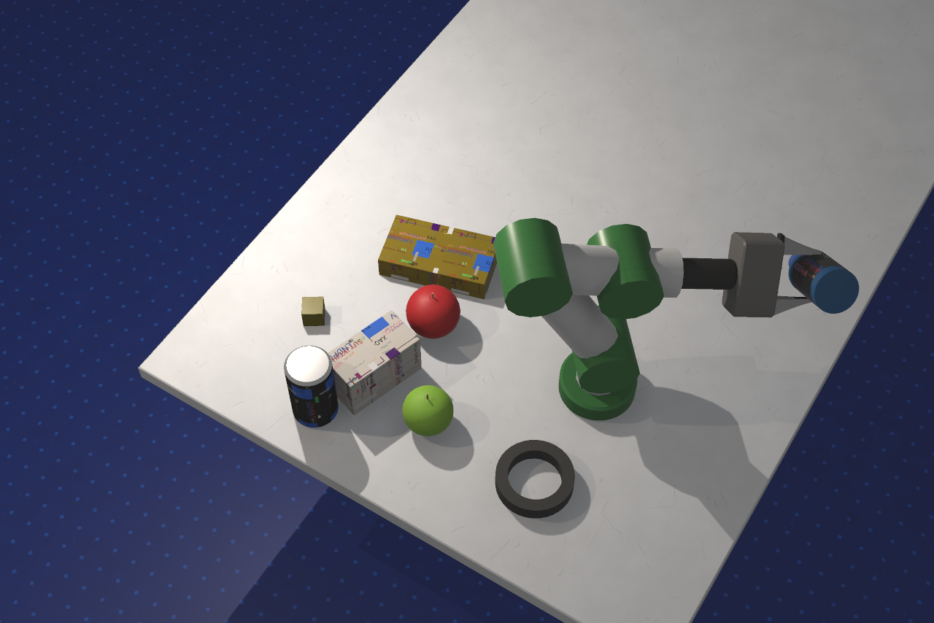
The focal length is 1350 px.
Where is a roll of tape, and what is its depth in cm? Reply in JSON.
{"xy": [526, 503], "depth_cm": 183.3}
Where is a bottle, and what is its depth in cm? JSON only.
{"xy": [823, 281], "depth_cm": 173.7}
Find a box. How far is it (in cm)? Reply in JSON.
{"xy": [438, 256], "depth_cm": 205.2}
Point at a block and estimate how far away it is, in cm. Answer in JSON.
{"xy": [313, 311], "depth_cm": 200.4}
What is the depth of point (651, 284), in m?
1.71
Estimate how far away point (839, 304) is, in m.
1.75
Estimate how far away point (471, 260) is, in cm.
204.9
